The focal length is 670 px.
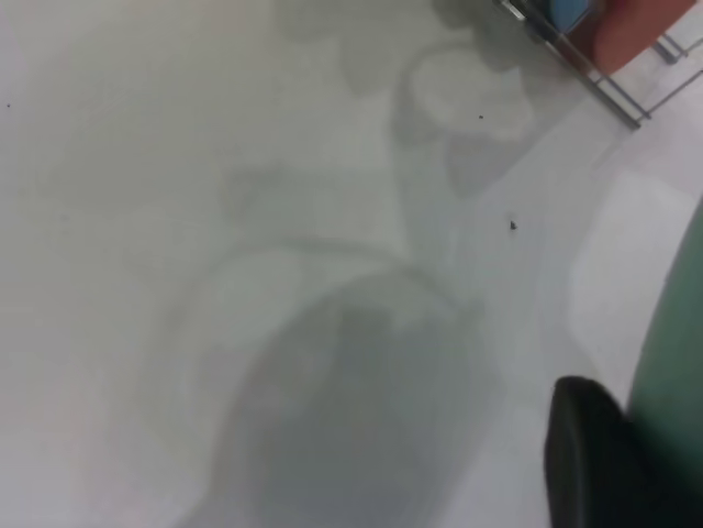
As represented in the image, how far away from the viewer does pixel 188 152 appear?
0.29m

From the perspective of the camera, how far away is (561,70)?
1.411ft

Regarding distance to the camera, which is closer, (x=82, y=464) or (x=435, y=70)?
(x=82, y=464)

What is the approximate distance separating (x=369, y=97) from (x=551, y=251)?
129mm

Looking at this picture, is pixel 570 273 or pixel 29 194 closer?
pixel 29 194

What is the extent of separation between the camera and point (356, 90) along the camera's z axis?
35.0 cm

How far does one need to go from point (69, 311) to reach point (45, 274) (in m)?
0.02

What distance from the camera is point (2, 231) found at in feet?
0.82

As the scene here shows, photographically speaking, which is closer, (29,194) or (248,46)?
(29,194)

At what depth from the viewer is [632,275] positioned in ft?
1.27

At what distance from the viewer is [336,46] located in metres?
0.35

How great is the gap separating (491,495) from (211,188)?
182mm

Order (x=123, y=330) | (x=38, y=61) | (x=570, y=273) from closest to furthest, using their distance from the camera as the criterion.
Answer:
(x=123, y=330), (x=38, y=61), (x=570, y=273)

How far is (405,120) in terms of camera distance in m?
0.36

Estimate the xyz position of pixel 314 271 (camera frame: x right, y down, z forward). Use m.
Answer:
(-0.020, 0.000, 0.300)

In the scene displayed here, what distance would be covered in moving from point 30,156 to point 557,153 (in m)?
0.28

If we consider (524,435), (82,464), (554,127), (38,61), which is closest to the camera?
(82,464)

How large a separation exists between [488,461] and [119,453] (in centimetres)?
15.7

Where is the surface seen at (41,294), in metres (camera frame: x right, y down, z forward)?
(-0.116, 0.008, 0.247)

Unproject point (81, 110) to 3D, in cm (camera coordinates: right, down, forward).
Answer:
(-11.4, -6.7, 28.0)

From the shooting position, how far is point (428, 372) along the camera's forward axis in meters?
0.31

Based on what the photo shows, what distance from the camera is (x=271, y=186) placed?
1.006 ft

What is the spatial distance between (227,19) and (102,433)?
8.02 inches
